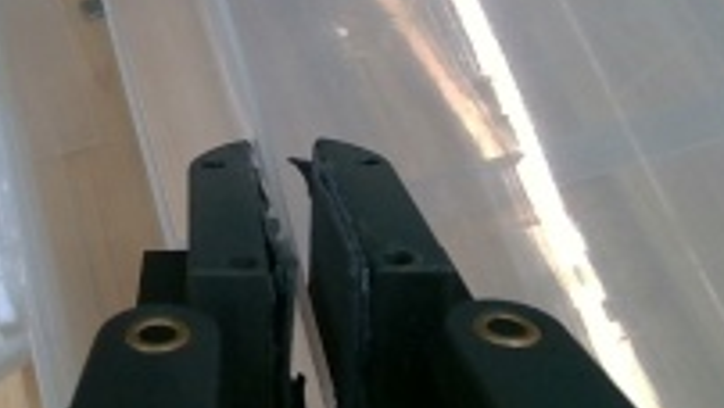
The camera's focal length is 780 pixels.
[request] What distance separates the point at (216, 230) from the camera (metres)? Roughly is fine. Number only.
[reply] 0.09
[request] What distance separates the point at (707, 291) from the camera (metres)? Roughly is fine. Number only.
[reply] 0.23
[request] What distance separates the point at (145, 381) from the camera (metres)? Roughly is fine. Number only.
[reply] 0.06
